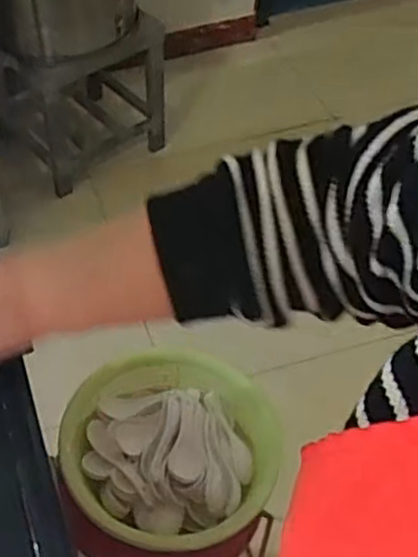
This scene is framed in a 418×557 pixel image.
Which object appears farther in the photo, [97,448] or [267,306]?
[97,448]

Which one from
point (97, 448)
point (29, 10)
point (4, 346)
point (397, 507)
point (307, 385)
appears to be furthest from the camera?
point (29, 10)

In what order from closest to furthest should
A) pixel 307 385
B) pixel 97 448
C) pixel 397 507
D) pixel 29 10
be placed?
pixel 397 507 → pixel 307 385 → pixel 97 448 → pixel 29 10

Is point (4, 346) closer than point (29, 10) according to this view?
Yes

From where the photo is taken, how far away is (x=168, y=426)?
3.116ft

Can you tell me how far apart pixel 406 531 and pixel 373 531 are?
1.2 centimetres

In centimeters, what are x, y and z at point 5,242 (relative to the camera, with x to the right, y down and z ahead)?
(-56.1, -10.1, 185.0)

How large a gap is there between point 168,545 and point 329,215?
1.921 ft

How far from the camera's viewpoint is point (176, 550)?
836 mm

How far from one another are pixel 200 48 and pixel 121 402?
177.2 cm

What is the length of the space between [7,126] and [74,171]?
0.250 metres

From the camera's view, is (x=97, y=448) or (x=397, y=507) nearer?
(x=397, y=507)

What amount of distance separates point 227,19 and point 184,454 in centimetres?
182.1

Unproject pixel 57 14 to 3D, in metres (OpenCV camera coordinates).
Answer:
(-0.365, -0.635, 1.628)

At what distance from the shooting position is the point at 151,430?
94.0 cm

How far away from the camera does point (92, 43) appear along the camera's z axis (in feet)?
5.706

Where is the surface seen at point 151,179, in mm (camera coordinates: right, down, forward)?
(-177, -297, 2068)

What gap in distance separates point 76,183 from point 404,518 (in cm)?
183.9

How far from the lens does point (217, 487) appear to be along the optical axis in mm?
906

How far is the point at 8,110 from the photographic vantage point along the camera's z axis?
1.967m

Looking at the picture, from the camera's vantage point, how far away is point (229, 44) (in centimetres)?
246.3

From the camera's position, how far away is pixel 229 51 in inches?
97.29

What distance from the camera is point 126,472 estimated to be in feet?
3.000
